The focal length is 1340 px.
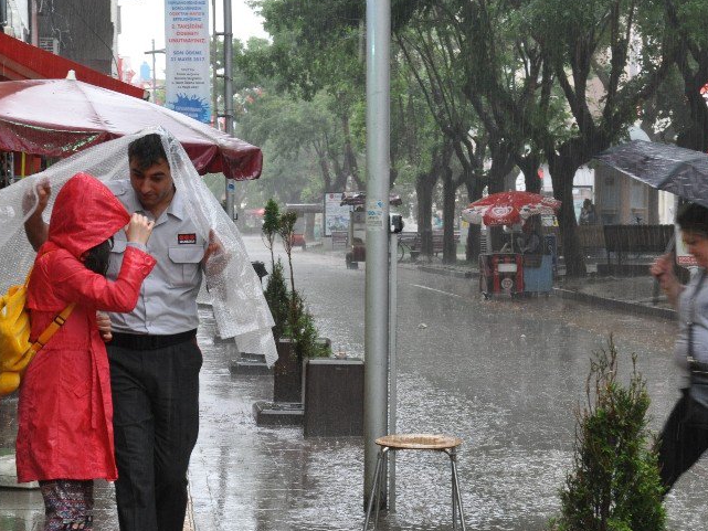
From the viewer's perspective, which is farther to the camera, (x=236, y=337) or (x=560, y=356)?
(x=560, y=356)

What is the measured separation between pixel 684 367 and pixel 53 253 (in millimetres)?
3027

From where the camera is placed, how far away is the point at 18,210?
540 cm

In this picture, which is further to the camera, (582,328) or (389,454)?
(582,328)

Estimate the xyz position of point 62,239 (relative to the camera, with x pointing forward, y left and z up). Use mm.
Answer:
(4675, 1006, 91)

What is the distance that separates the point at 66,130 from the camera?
26.3ft

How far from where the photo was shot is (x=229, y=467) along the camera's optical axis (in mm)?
8624

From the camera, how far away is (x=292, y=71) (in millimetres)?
38870

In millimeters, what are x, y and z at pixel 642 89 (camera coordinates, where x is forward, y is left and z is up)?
(28890, -6248, 3809)

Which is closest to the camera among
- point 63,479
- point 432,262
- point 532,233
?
point 63,479

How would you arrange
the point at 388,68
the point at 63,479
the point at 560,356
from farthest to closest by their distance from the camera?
the point at 560,356 > the point at 388,68 > the point at 63,479

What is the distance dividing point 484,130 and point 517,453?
34545 mm

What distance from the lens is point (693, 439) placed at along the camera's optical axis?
6.19m

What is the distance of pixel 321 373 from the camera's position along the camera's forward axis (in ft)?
31.9

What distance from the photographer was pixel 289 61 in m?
38.9

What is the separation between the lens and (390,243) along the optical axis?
23.3ft

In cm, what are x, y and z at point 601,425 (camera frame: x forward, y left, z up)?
(408, -76, -49)

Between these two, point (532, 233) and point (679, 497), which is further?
point (532, 233)

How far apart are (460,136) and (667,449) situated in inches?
1254

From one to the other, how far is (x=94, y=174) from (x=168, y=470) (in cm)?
130

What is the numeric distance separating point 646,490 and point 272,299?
9.34 metres

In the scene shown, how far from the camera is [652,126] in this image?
3955 cm

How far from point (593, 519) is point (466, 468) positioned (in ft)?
15.5
